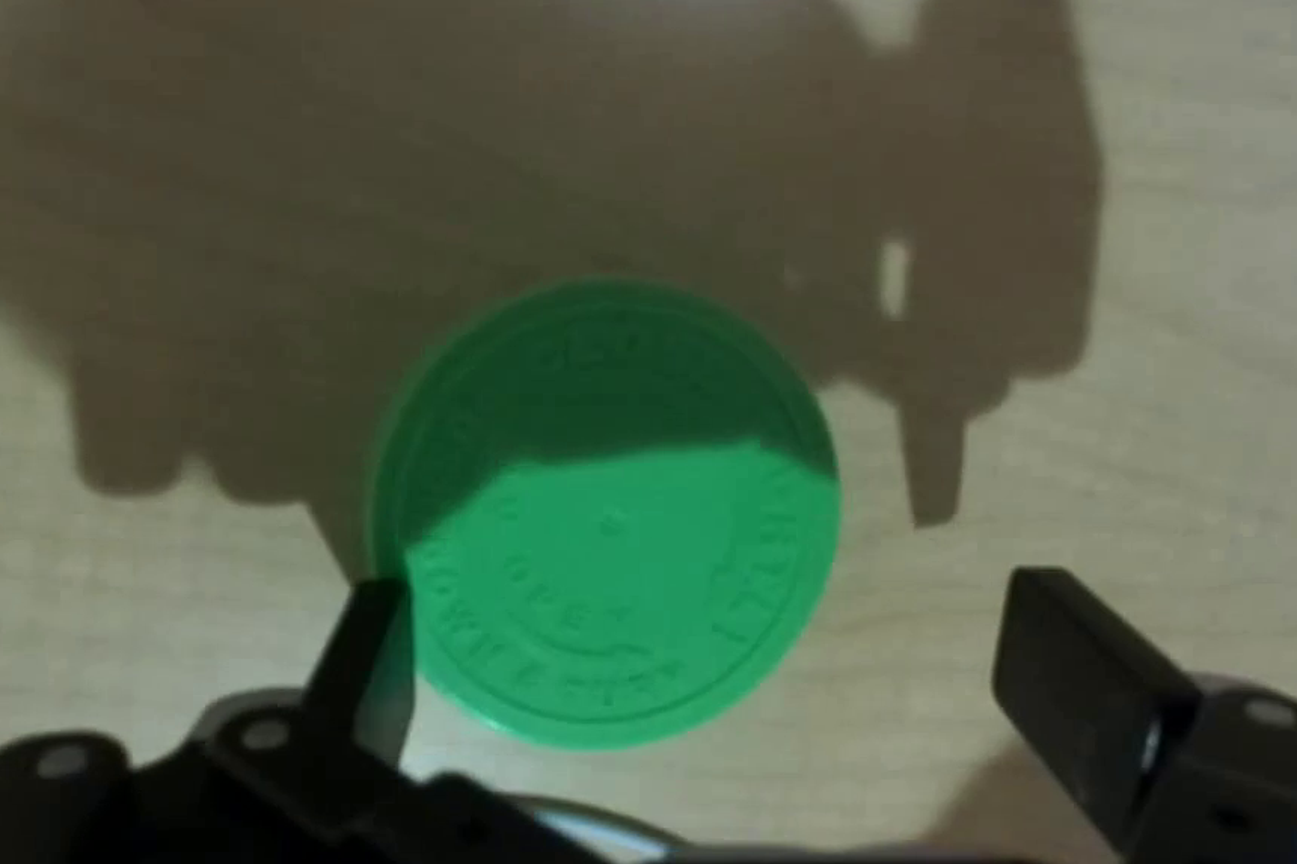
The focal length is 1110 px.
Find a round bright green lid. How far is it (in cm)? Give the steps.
Position in the image: (605, 504)
Endpoints: (517, 300), (699, 724)
Span in the image = sqrt((699 - 517)**2 + (724 - 300)**2) = 461 px
Real span ~ 7.2 cm
Depth = focal length * real span / span in the image = 1110 * 7.2 / 461 = 17.3 cm
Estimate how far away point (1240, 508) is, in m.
0.20
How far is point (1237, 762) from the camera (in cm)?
10.8
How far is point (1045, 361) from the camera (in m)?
0.19
